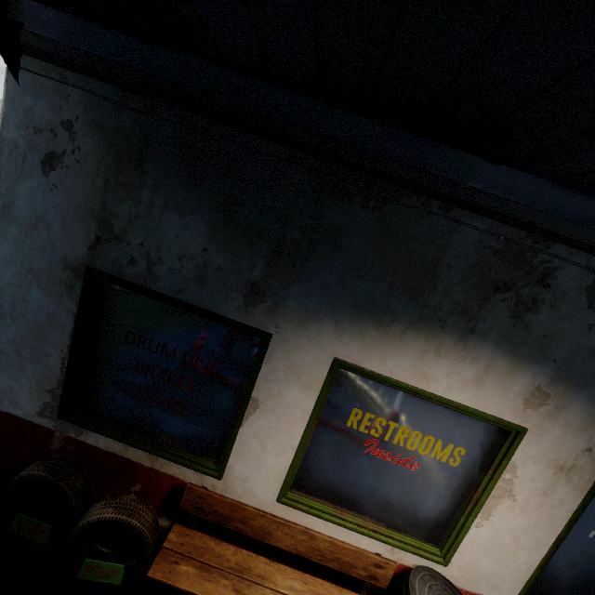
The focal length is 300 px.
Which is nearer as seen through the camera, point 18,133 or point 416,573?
point 18,133

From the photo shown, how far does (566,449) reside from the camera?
2.53 m

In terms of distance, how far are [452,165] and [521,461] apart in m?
2.55

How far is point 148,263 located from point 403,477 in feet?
9.92

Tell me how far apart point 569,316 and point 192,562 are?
3738 millimetres

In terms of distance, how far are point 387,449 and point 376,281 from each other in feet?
5.19

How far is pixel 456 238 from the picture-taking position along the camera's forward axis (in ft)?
7.54

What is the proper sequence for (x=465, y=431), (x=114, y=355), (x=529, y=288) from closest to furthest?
(x=529, y=288) → (x=465, y=431) → (x=114, y=355)

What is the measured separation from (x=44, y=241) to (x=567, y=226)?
13.4 feet

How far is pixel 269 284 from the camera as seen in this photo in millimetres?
2506

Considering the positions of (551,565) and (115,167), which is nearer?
(115,167)

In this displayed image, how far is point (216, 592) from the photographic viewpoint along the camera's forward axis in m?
2.45

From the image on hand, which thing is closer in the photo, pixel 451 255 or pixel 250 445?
pixel 451 255

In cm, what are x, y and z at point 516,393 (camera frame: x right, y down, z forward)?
(183, 80, 248)

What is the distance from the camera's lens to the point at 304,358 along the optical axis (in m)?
2.60

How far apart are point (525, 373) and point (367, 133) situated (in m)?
2.27

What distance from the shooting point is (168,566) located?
2.51 meters

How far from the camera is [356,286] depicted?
2439mm

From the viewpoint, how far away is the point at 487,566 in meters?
2.82

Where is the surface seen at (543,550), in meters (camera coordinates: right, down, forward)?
(2.26, 2.33, 2.73)

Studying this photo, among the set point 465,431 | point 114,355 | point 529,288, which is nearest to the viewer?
point 529,288

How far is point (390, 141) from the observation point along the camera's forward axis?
2033 mm

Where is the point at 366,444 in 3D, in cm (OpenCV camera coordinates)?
(64, 137, 276)
